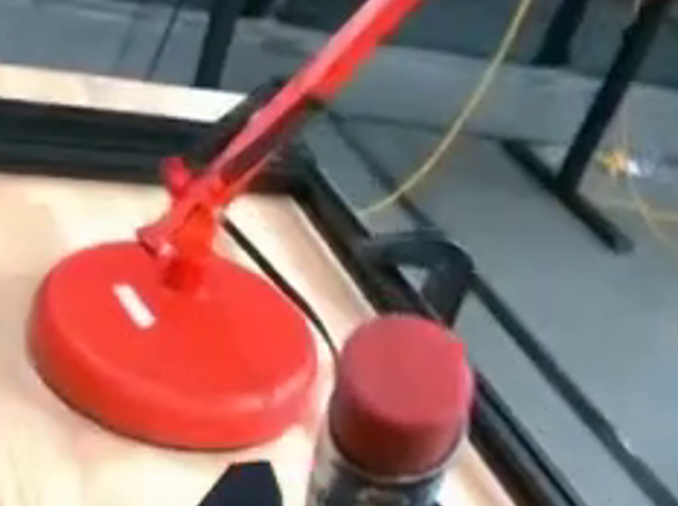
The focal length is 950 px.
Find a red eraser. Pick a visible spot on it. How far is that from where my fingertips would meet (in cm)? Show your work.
Where the fingertips would meet: at (298, 493), depth ≈ 10.9 cm
Red eraser: at (403, 391), depth ≈ 6.2 cm
Ahead = object depth - fingertip depth = 6.2 - 10.9 = -4.7 cm
Right of the fingertips ≈ 0.2 cm
Down from the fingertips ≈ -1.5 cm
Straight-line distance = √(ahead² + right² + down²) = √((-4.7)² + 0.2² + (-1.5)²) = 4.9 cm
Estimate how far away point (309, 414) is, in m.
0.481
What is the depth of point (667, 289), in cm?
293.5
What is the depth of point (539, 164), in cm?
343.5
